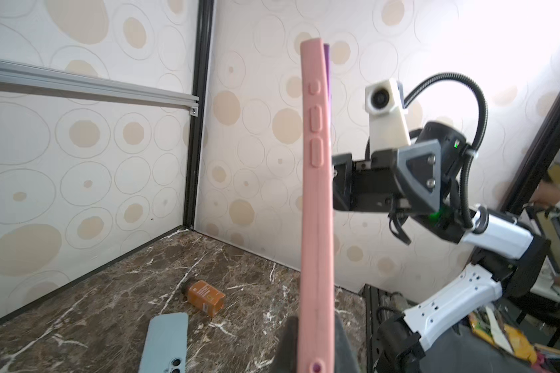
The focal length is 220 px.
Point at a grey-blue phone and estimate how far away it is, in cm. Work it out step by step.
Location: (162, 368)
Endpoints: (143, 351), (185, 355)
Apparent size = sqrt((185 - 143)^2 + (355 - 351)^2) = 42 px
Real size ≈ 7.9 cm
Distance from the camera = focal length * real size / apparent size = 220 * 7.9 / 42 = 41.4 cm
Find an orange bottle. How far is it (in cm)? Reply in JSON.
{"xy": [202, 294], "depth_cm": 53.8}
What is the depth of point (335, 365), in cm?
6.6
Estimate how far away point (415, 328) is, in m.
0.445
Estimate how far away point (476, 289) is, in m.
0.450
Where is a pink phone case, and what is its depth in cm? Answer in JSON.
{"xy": [315, 369], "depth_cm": 6.4}
